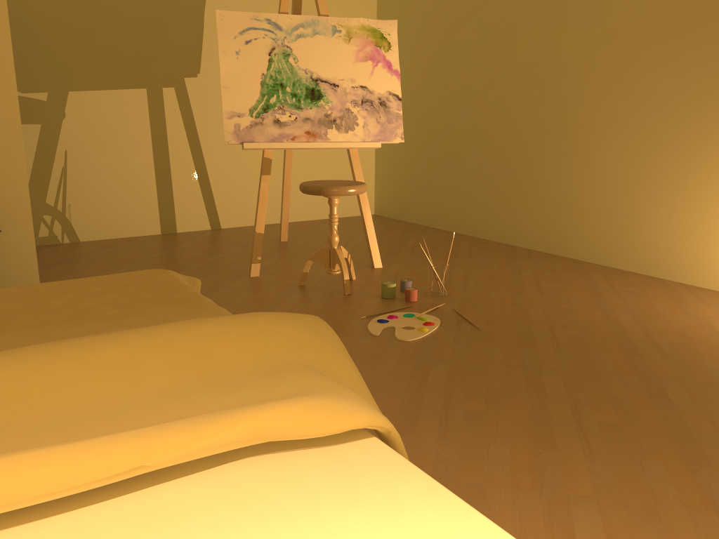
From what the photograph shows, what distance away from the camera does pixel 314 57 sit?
139 inches

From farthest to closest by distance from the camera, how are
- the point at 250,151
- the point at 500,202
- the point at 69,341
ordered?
the point at 250,151 → the point at 500,202 → the point at 69,341

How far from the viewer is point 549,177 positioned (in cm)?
411

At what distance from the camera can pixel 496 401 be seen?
77.8 inches

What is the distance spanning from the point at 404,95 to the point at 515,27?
1.28 metres

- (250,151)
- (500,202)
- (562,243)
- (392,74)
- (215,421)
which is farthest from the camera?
(250,151)

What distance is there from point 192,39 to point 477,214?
2496 mm

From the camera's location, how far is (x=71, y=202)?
14.4ft

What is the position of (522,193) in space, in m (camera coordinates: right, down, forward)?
(1.13, -0.53, 4.32)

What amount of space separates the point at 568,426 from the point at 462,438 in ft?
1.08

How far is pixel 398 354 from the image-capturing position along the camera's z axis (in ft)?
7.79

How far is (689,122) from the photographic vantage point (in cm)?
330

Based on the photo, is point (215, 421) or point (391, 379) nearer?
point (215, 421)

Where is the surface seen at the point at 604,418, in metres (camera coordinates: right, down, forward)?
(0.74, 0.45, 1.87)

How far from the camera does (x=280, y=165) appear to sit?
5.23 m

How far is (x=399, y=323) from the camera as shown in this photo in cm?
272

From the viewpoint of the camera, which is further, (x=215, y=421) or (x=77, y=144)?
(x=77, y=144)

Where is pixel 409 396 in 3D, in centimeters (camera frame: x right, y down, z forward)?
(16, 41, 201)

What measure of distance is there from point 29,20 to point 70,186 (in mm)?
1093

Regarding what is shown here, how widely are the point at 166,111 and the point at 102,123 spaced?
1.53 feet

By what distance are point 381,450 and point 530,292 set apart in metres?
2.46

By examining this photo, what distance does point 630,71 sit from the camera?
3540mm
